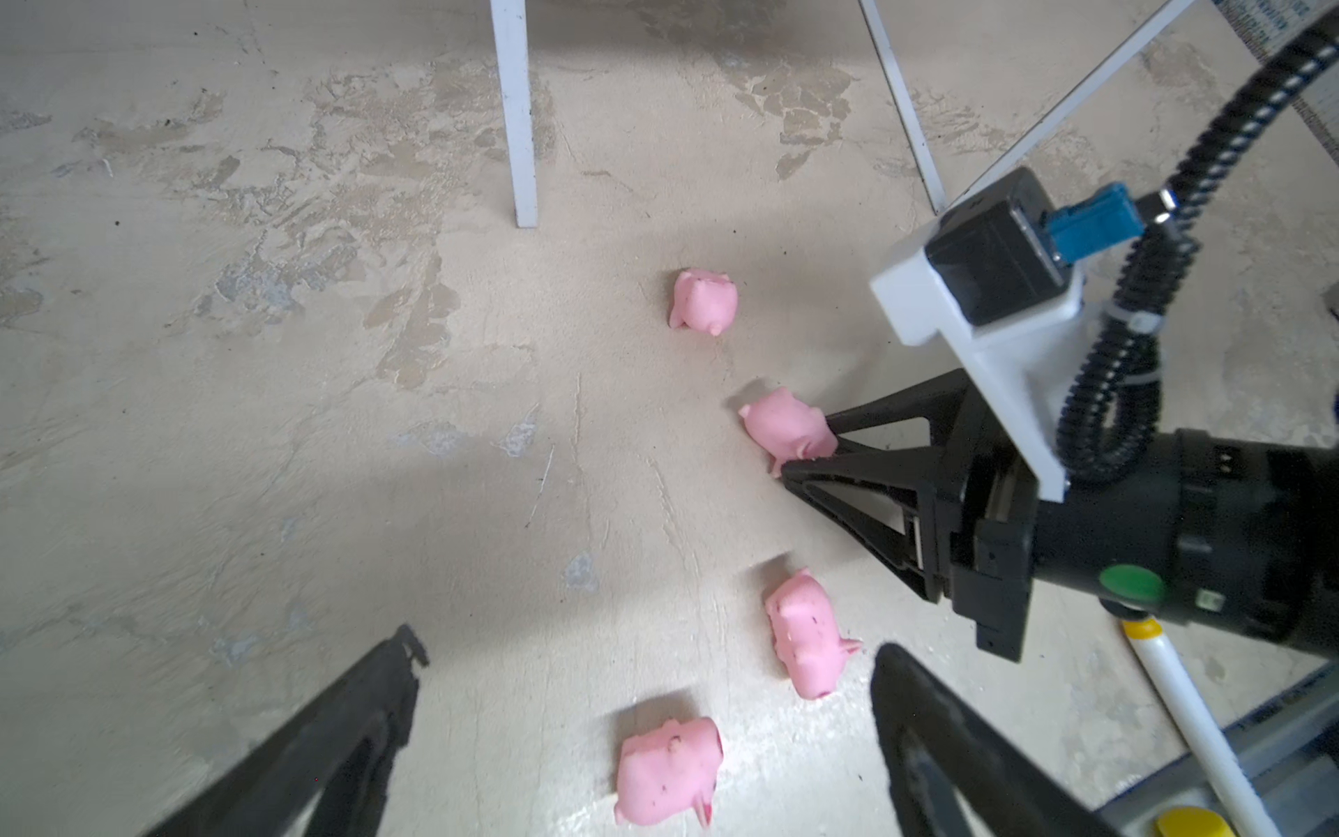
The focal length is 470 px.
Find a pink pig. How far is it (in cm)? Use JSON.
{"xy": [671, 759], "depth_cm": 18.6}
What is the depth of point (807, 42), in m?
0.359
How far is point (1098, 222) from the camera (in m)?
0.124
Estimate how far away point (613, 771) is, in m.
0.206
